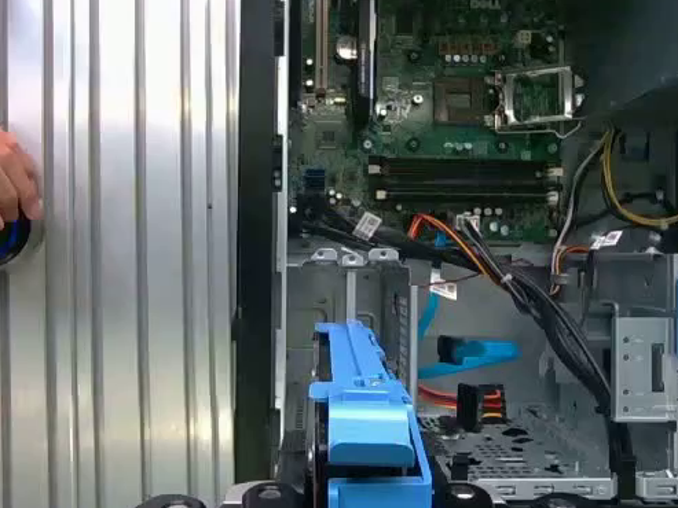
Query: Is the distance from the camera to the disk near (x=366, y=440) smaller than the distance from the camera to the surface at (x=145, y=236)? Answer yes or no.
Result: Yes
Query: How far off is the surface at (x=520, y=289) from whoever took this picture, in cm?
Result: The depth is 40.8 cm.
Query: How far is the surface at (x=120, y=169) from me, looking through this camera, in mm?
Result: 468 mm.
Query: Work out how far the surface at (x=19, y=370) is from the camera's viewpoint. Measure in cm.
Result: That's 46.3 cm.
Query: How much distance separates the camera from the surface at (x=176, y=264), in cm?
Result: Estimated at 47.1 cm.
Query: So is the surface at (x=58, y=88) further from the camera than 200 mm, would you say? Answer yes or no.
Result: Yes
